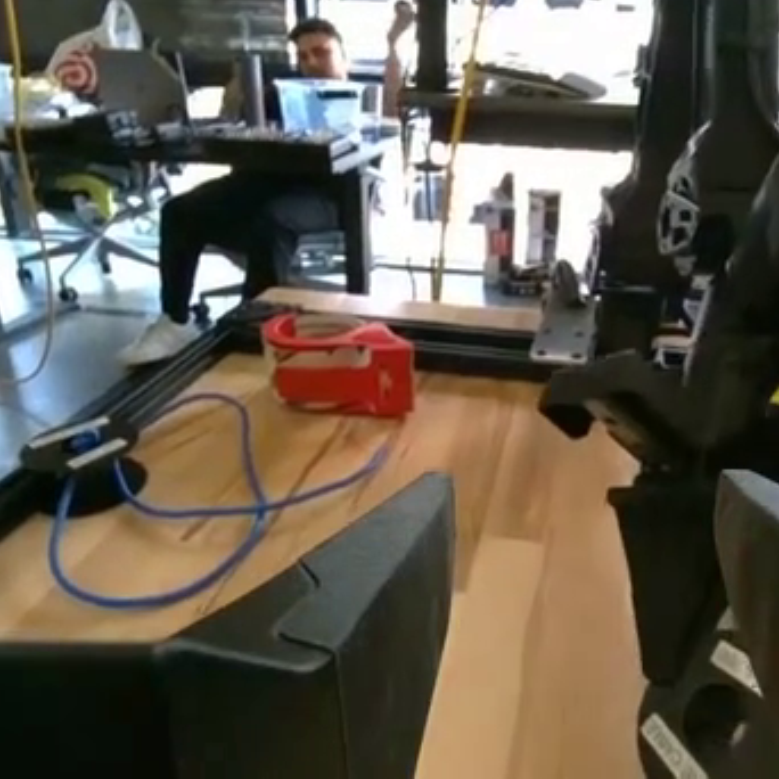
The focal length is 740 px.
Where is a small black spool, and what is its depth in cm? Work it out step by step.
Pixel: (74, 456)
Endpoints: (73, 426), (97, 514)
Apparent size = √((97 - 73)² + (514 - 426)²) = 91 px
Real size ≈ 6.0 cm
Distance = focal length · real size / apparent size = 740 · 6.0 / 91 = 48.8 cm
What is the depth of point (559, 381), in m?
0.305
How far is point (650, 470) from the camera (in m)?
0.323
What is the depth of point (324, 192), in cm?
265.1
